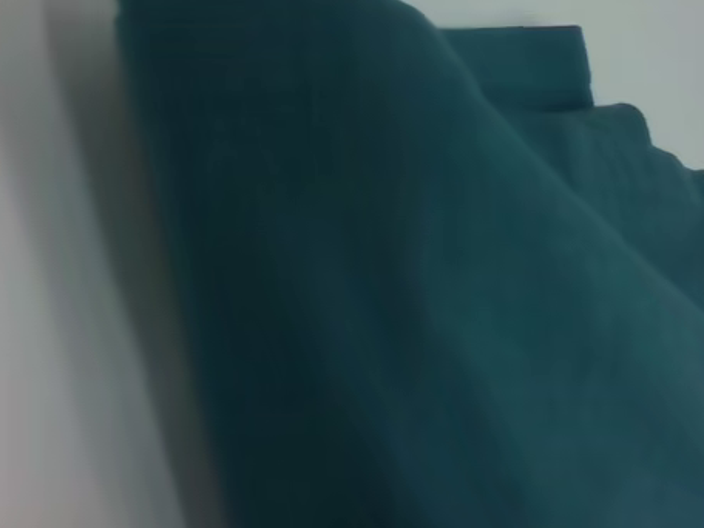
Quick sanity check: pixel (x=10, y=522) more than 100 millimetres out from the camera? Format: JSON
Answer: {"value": true}
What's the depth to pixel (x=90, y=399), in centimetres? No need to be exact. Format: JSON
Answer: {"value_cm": 18}
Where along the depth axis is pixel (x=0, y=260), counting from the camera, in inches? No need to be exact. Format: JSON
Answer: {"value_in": 7}
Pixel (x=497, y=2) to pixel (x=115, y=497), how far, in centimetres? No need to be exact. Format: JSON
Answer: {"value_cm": 22}
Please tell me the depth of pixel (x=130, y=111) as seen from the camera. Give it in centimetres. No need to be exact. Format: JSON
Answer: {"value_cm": 20}
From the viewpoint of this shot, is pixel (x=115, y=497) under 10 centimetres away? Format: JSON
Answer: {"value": false}
